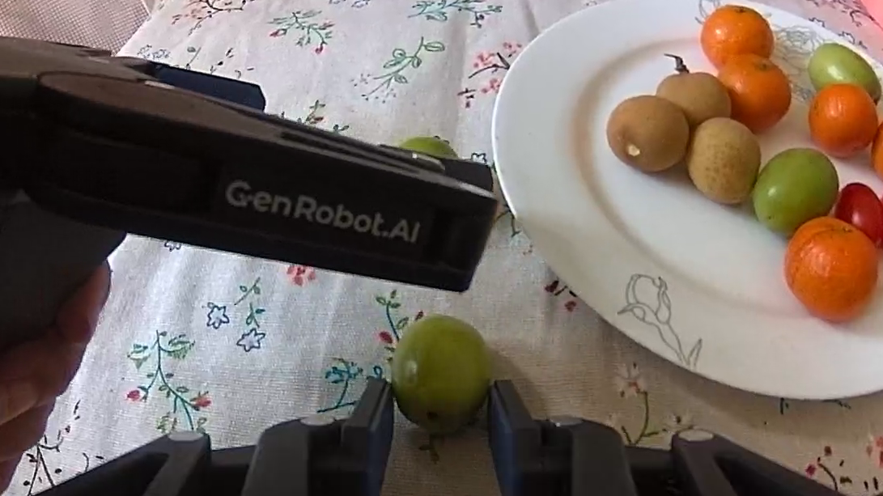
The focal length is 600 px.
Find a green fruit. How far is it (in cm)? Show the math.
Position in the image: (443, 360)
Edges: (440, 315), (440, 434)
Size in pixels = 434 - 315 = 119 px
True size ≈ 2.9 cm
Distance from the camera = focal length · true size / size in pixels = 600 · 2.9 / 119 = 14.6 cm
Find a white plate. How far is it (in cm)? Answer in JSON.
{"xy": [685, 273], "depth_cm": 18.1}
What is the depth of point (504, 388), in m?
0.126
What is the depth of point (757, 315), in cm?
16.5
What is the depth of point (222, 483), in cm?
8.7
